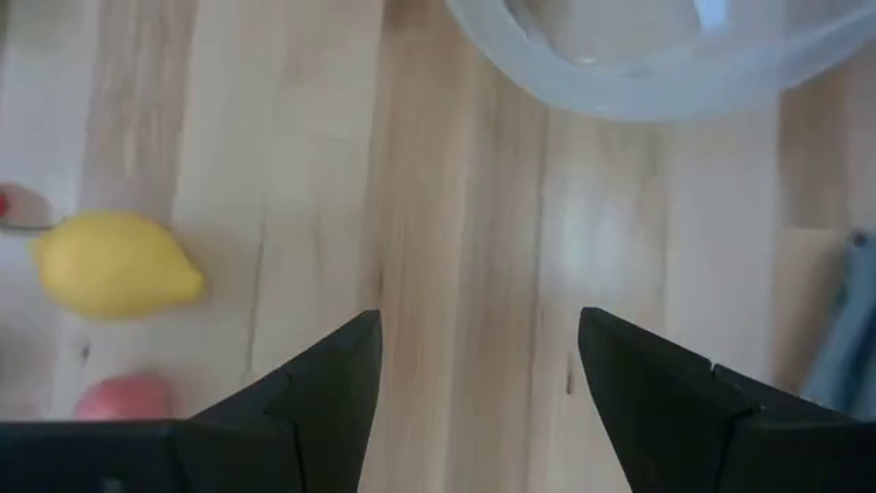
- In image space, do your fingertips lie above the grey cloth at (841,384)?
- Yes.
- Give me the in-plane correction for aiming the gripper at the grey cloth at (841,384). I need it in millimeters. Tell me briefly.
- Just 146 millimetres right and 54 millimetres down.
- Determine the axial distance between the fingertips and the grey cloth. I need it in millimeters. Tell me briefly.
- Approximately 47 millimetres.
